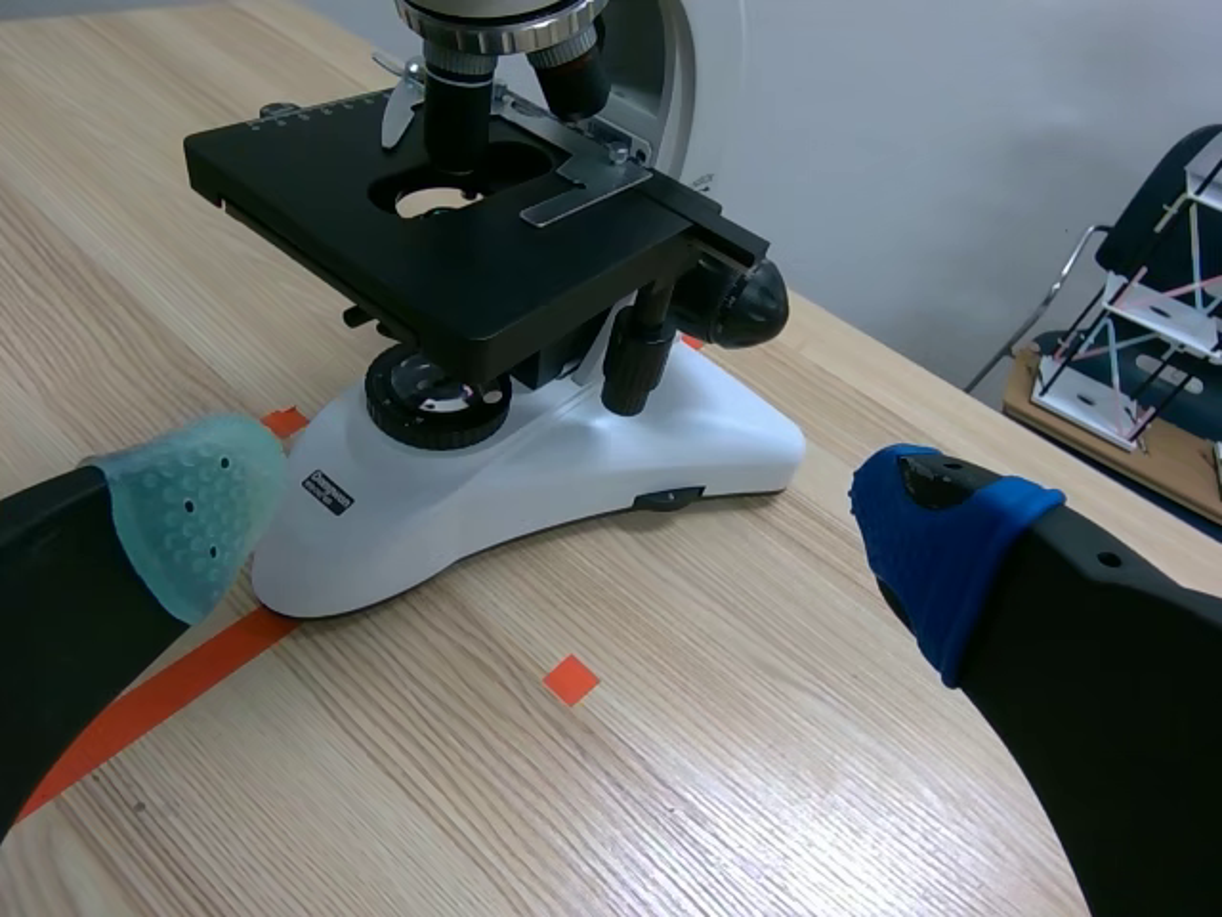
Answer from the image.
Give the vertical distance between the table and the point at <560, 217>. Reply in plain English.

Its height is 184 mm.

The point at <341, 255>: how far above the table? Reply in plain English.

Its height is 181 mm.

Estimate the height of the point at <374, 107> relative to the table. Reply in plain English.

It's 183 mm up.

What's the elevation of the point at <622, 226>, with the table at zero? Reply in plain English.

It's 183 mm up.

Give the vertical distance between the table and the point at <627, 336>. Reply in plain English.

It's 123 mm up.

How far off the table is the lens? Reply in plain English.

It's 313 mm up.

